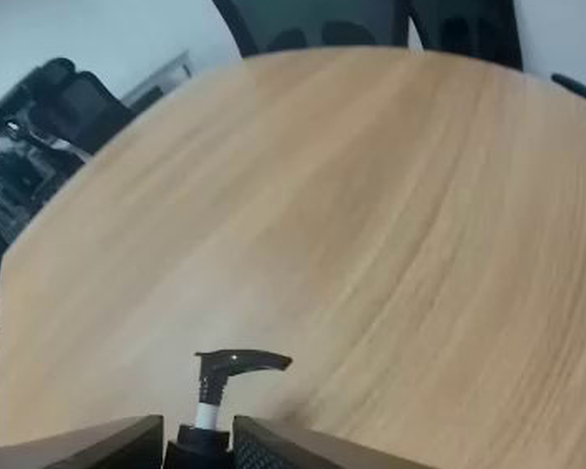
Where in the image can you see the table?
[467,219]

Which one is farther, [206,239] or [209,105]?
[209,105]

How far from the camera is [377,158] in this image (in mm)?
203

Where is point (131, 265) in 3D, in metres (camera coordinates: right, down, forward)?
(-0.140, 0.022, 0.190)

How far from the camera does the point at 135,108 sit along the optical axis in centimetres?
103.5

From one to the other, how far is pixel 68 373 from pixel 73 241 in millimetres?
204

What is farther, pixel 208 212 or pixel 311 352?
pixel 208 212

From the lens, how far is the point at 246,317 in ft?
0.445

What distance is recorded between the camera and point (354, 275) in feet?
0.461

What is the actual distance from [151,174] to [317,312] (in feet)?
0.910

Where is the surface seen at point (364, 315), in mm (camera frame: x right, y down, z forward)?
(37, 38, 125)

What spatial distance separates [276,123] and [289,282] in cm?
20.1

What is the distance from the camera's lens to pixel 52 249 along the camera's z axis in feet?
0.868

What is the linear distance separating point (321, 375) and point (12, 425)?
0.296 m

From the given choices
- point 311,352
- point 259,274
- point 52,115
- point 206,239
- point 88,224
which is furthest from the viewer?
point 52,115

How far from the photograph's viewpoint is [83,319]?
0.532ft

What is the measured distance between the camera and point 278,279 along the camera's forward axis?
14.9 cm

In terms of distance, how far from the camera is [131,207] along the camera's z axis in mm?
255
